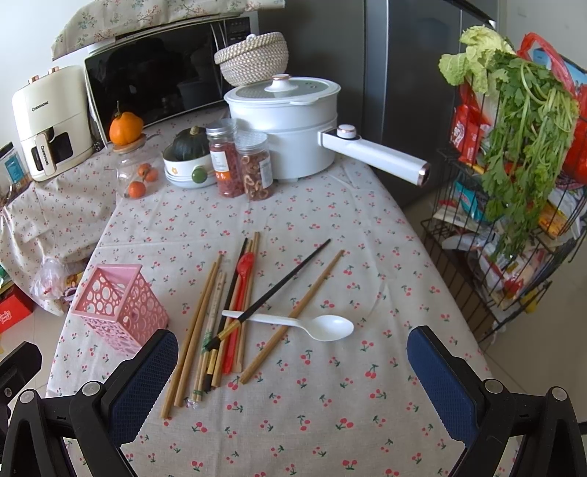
Operator: Work out how far the surface at (252,193) is from the camera's viewpoint.
Robot: Around 49.7 cm.
Operator: Which is more close to camera, the surface at (389,32) or the surface at (333,340)?
Robot: The closer one is the surface at (333,340).
Operator: Tell me the distance from the camera to the surface at (223,70).
Robot: Roughly 50.6 cm from the viewpoint.
Operator: Which sits closer to the camera, the surface at (142,92) or the surface at (353,384), in this frame?
Robot: That's the surface at (353,384).
Operator: Calculate the distance from the surface at (223,70) to the surface at (142,92).
Robot: The distance is about 21.7 cm.
Operator: Less than 16 cm from the camera: is that where the surface at (498,129) is?
Robot: Nope.
